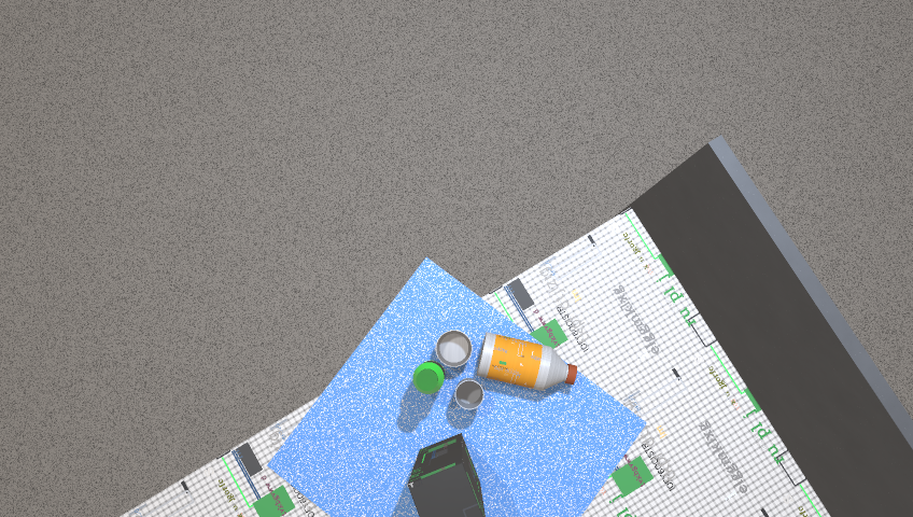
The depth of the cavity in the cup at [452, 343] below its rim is 4.4cm.
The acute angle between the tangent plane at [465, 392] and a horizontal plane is 0°.
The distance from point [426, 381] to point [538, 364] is 18.0cm.
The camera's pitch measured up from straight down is 7°.
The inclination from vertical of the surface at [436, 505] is 90°.
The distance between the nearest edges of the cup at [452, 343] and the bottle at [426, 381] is 0.5cm.
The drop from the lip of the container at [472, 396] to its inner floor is 6.8cm.
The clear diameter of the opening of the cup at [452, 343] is 5.4cm.
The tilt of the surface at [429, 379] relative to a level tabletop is 0°.
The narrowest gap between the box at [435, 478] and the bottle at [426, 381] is 7.9cm.
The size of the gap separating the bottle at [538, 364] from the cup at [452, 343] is 1.5cm.
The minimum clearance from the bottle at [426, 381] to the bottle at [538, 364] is 4.9cm.
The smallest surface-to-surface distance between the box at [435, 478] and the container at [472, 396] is 4.4cm.
